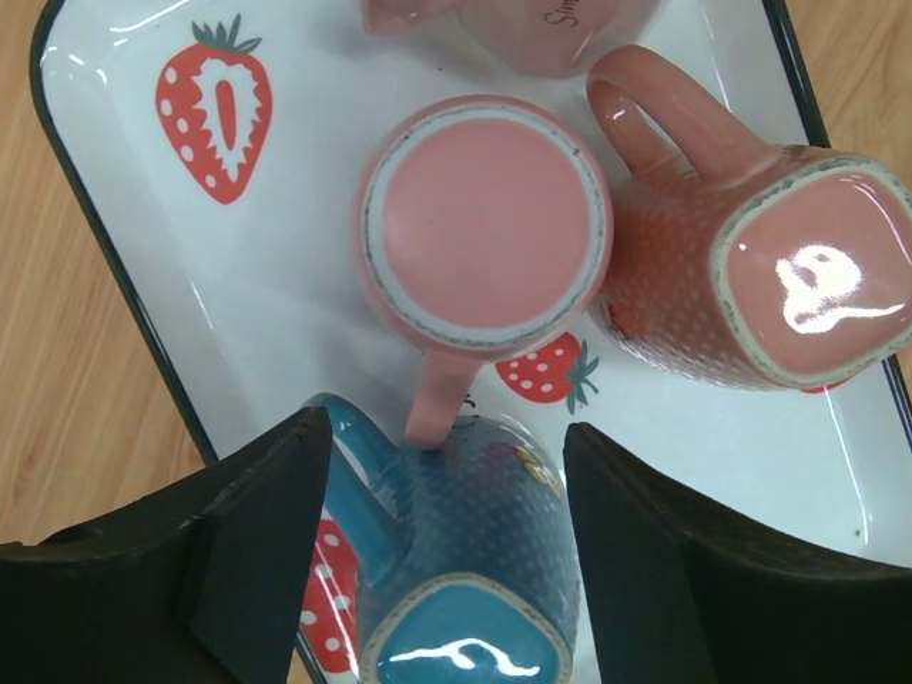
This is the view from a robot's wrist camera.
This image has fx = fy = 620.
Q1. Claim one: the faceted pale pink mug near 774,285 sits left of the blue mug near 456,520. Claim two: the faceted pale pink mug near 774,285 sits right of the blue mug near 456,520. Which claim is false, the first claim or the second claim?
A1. The first claim.

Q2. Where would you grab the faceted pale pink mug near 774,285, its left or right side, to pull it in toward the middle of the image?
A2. Left.

